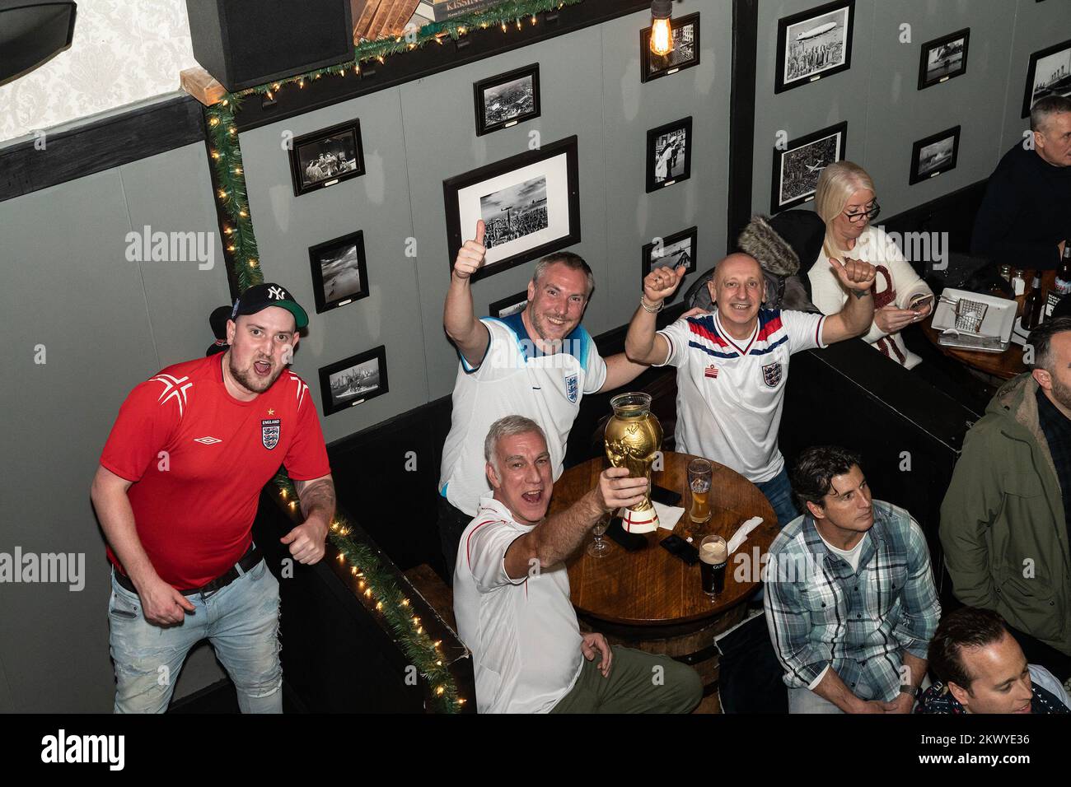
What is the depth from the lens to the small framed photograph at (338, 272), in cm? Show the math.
Opposite edges: (335, 238), (343, 306)
Actual size across the view ≈ 26.6 cm
Size in the image = √((343 - 335)² + (306 - 238)²) = 68 px
Focal length ≈ 1260 px
Distance = focal length × actual size / size in the image = 1260 × 26.6 / 68 = 492.9 cm
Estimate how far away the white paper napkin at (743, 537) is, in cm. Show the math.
Opposite edges: (760, 516), (728, 553)
Actual size across the view ≈ 18.3 cm
Size in the image = √((760 - 728)² + (553 - 516)²) = 49 px
Distance = focal length × actual size / size in the image = 1260 × 18.3 / 49 = 470.6 cm
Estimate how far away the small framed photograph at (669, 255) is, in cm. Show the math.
Opposite edges: (641, 253), (697, 252)
Actual size across the view ≈ 26.1 cm
Size in the image = √((697 - 641)² + (253 - 252)²) = 56 px
Distance = focal length × actual size / size in the image = 1260 × 26.1 / 56 = 587.2 cm
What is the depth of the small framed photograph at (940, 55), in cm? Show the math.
Opposite edges: (968, 28), (918, 89)
Actual size across the view ≈ 41.0 cm
Size in the image = √((968 - 918)² + (89 - 28)²) = 79 px
Distance = focal length × actual size / size in the image = 1260 × 41.0 / 79 = 653.9 cm
